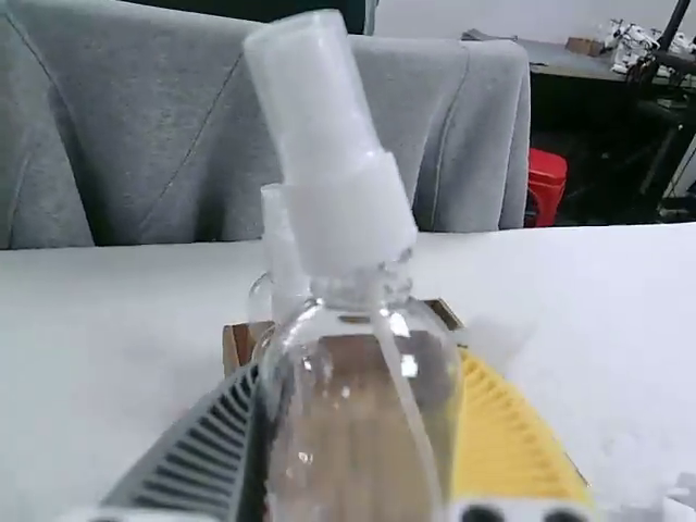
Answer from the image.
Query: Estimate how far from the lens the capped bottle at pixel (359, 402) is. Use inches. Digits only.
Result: 3.8
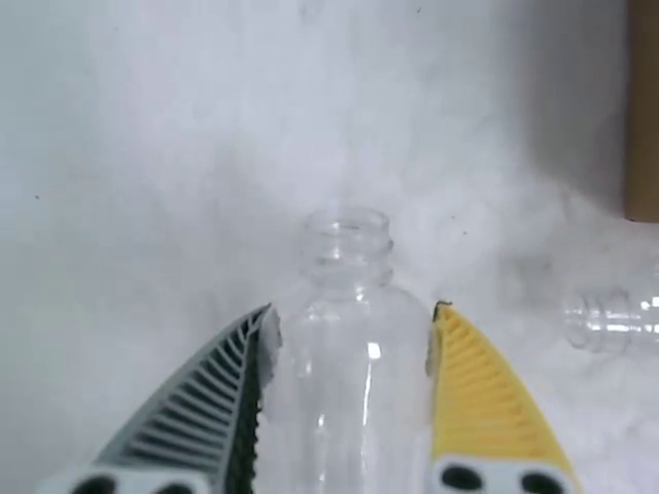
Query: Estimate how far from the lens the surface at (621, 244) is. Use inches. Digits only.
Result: 6.1
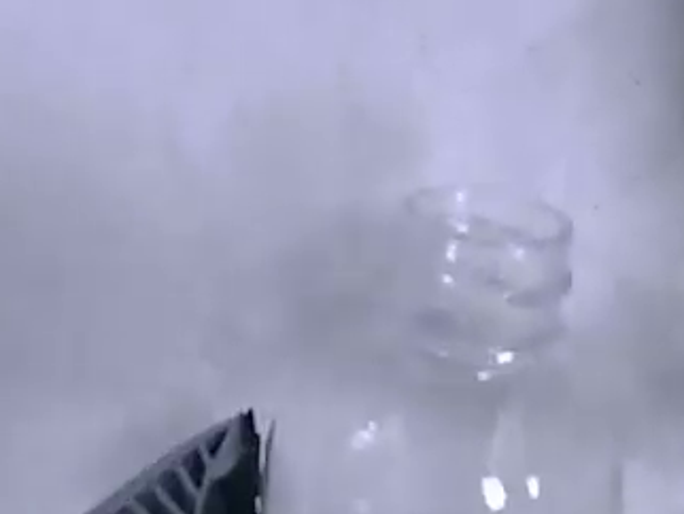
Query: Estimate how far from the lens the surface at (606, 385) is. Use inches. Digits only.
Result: 5.1
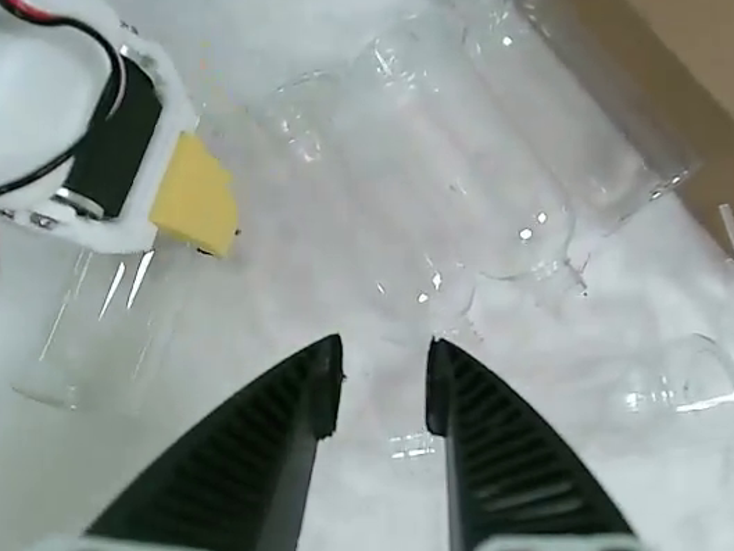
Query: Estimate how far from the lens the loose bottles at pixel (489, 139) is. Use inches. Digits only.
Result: 10.5
